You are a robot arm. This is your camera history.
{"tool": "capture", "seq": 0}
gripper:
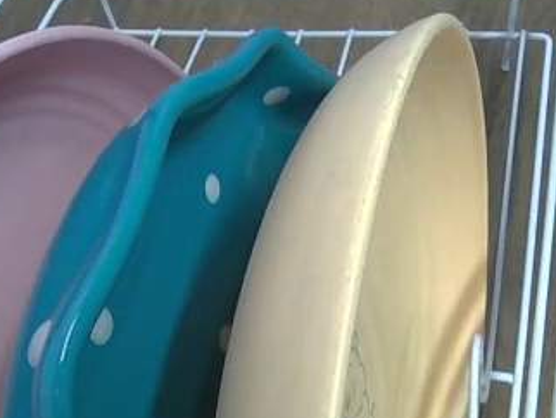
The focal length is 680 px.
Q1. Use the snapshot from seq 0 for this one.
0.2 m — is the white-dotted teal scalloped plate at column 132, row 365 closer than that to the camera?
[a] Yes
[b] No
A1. [a] Yes

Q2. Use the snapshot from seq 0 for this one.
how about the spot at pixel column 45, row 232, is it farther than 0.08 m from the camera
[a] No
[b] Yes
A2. [b] Yes

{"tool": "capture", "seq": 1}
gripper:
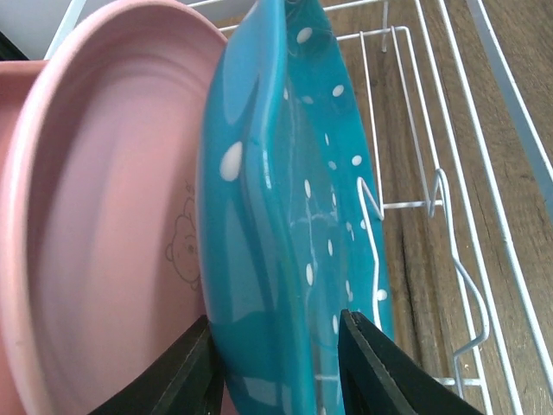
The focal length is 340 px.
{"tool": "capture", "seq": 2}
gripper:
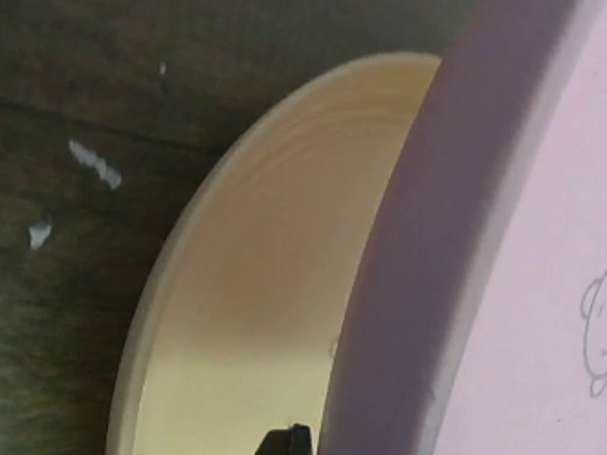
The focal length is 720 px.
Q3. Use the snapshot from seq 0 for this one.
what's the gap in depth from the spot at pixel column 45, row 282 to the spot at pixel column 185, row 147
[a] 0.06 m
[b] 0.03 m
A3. [b] 0.03 m

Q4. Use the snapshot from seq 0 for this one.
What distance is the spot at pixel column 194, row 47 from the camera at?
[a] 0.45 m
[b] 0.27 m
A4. [a] 0.45 m

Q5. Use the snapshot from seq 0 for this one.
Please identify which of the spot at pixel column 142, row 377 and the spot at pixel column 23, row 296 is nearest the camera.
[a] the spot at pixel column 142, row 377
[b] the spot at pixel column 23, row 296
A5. [a] the spot at pixel column 142, row 377

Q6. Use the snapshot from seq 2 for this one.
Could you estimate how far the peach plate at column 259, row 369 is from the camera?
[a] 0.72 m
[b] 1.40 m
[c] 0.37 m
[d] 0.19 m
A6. [d] 0.19 m

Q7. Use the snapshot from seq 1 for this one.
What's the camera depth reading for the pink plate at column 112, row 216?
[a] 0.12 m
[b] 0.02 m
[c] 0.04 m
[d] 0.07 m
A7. [a] 0.12 m

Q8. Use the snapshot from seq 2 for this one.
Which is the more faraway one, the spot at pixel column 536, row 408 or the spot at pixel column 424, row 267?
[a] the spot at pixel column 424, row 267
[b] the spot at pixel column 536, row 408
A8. [b] the spot at pixel column 536, row 408

